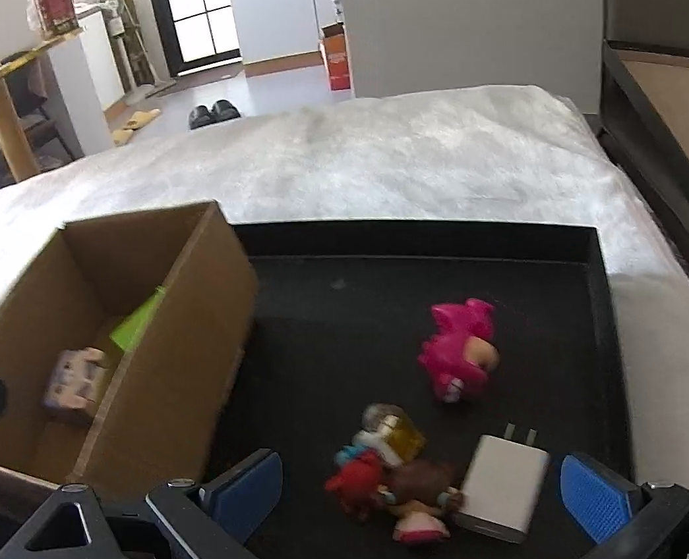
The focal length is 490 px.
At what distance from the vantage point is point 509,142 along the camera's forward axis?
512 millimetres

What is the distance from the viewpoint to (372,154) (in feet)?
1.813

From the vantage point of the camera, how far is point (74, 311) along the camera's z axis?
348 millimetres

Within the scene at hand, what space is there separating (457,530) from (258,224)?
0.911ft

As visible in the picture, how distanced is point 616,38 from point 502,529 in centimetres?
72.4

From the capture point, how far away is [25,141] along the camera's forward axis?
42.19 inches

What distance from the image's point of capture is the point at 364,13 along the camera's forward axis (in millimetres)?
1411

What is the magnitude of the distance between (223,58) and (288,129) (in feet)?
9.273

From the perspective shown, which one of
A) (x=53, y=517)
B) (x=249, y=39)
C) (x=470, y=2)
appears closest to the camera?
(x=53, y=517)

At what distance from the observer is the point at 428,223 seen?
355 millimetres

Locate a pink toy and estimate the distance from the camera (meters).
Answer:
(460,348), 0.263 meters

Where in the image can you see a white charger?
[499,489]

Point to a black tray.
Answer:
(604,313)

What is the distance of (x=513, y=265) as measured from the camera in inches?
13.68

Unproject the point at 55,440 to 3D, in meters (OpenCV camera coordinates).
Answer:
(-0.211, 0.105, 0.293)

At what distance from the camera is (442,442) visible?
0.828 ft

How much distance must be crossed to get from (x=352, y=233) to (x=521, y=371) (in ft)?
0.549

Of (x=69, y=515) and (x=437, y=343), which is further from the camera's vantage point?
(x=437, y=343)

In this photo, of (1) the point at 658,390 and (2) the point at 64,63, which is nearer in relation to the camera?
(1) the point at 658,390

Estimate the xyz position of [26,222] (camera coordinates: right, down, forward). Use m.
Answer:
(-0.514, -0.106, 0.665)
